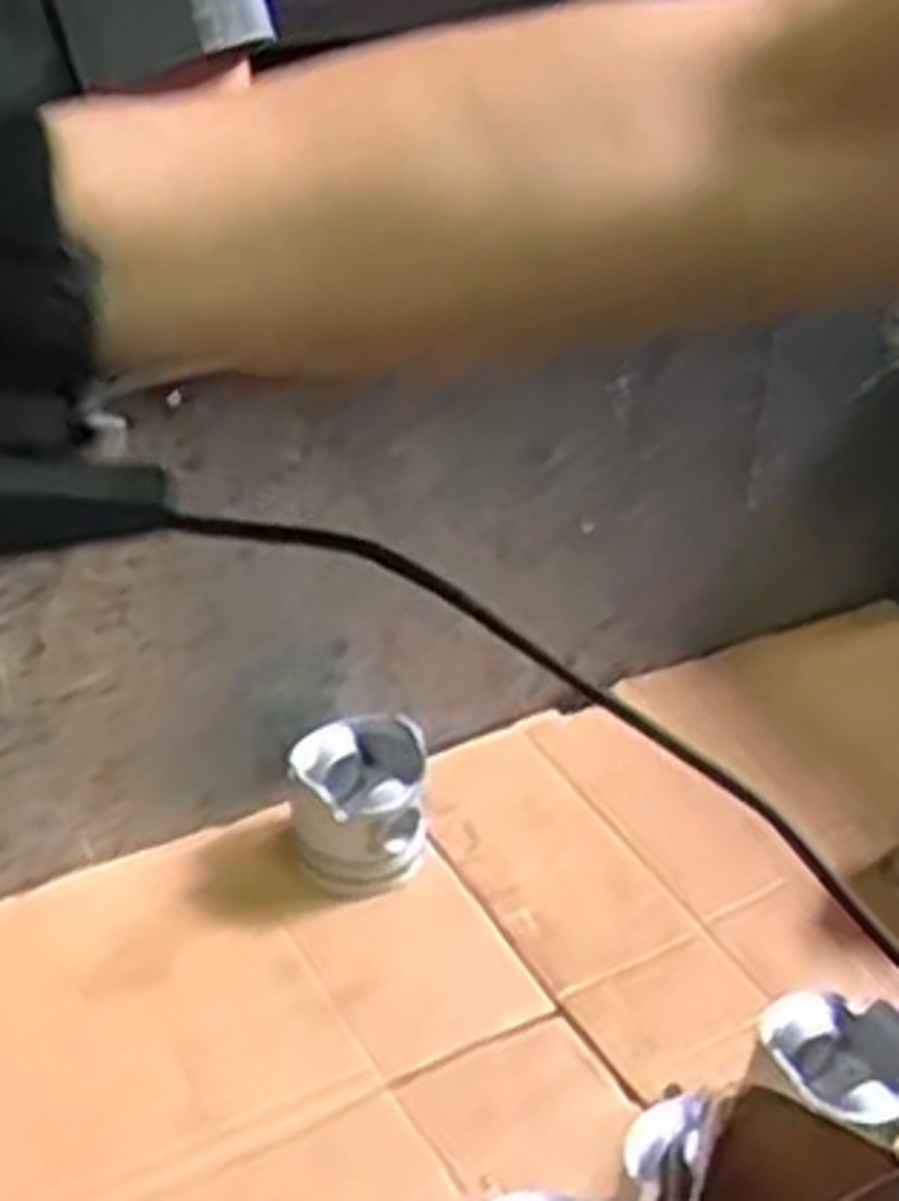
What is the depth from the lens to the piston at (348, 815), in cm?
115.9
